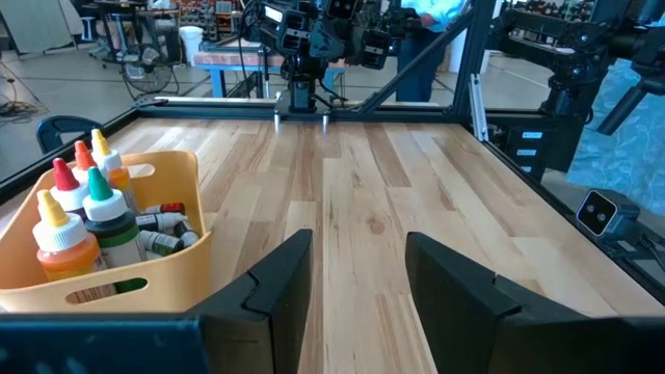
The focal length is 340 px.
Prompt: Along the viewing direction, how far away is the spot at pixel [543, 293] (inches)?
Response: roughly 12.7 inches

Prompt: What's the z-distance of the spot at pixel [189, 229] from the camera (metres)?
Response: roughly 0.366 metres

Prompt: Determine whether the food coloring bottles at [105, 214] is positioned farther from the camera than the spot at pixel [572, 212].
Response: no

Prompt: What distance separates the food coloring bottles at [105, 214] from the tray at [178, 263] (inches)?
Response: roughly 3.0 inches

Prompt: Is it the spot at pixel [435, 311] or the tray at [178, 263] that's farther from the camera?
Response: the tray at [178, 263]

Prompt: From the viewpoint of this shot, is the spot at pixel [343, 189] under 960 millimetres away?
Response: yes

